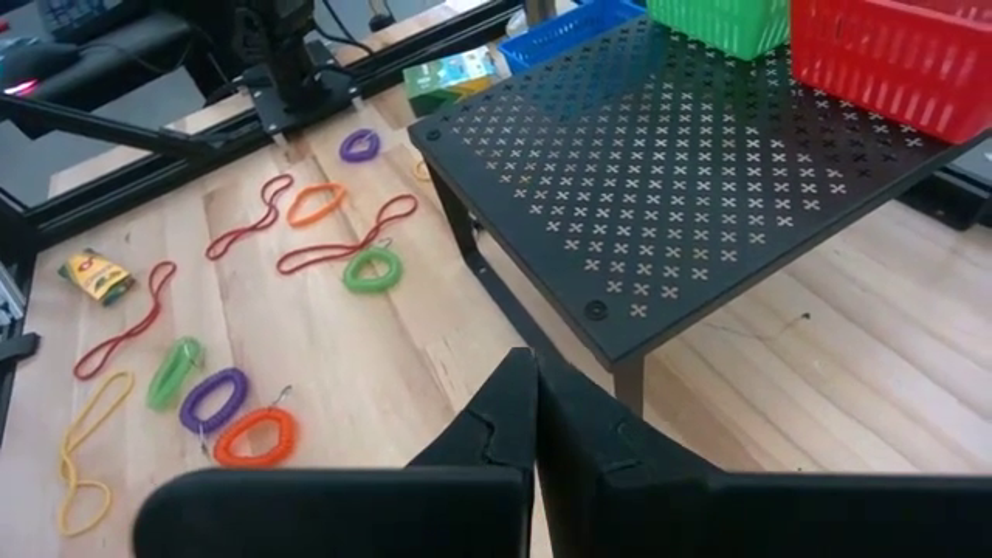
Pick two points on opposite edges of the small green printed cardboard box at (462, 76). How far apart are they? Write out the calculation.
Actual size ≈ 10.6 cm
Endpoints: (406, 95), (493, 66)
Apparent size = √((493 - 406)² + (95 - 66)²) = 92 px
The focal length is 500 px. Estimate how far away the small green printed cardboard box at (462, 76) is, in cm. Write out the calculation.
Distance = focal length × actual size / apparent size = 500 × 10.6 / 92 = 57.6 cm
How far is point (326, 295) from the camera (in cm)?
44.0
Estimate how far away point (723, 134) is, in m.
0.263
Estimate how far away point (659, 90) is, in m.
0.299
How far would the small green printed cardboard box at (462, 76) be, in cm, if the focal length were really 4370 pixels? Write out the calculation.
Distance = focal length × actual size / apparent size = 4370 × 10.6 / 92 = 503.5 cm
